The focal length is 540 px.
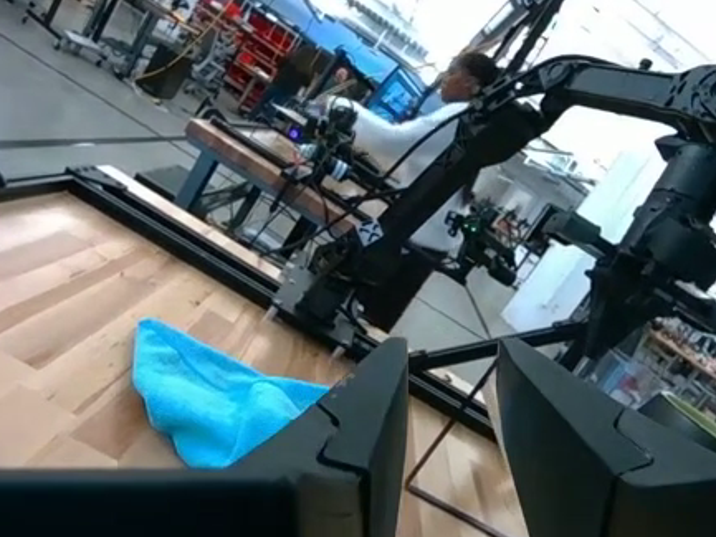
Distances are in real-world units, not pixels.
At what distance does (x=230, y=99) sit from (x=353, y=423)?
18.036ft

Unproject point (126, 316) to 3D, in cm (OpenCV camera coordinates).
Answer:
(-23.3, 4.9, 56.9)

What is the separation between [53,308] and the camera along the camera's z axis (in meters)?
0.517

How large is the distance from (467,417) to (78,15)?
243.98 inches

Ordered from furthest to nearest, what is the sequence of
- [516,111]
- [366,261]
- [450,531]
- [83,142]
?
1. [83,142]
2. [366,261]
3. [516,111]
4. [450,531]

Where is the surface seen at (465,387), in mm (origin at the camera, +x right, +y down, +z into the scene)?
(179, 197, 870)

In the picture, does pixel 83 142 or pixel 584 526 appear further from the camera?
pixel 83 142

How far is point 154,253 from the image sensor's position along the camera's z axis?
2.411ft

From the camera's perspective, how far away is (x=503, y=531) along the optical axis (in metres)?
0.598

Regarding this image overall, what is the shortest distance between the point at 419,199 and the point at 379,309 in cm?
17.5

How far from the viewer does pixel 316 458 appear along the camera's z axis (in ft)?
0.202

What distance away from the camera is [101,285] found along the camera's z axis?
597mm

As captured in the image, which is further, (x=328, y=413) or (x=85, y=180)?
(x=85, y=180)

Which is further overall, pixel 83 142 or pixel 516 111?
pixel 83 142

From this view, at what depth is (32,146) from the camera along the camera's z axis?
3229 millimetres

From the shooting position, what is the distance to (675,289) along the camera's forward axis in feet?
1.460

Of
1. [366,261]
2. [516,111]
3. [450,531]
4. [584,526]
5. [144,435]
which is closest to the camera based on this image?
[584,526]

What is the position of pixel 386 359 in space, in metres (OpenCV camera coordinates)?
(0.005, 0.016, 0.094)

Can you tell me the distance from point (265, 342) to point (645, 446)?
650mm

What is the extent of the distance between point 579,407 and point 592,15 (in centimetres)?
461.9

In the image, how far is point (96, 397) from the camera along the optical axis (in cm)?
44.7

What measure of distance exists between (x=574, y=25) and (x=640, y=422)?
15.110 ft

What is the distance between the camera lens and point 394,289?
0.757 m
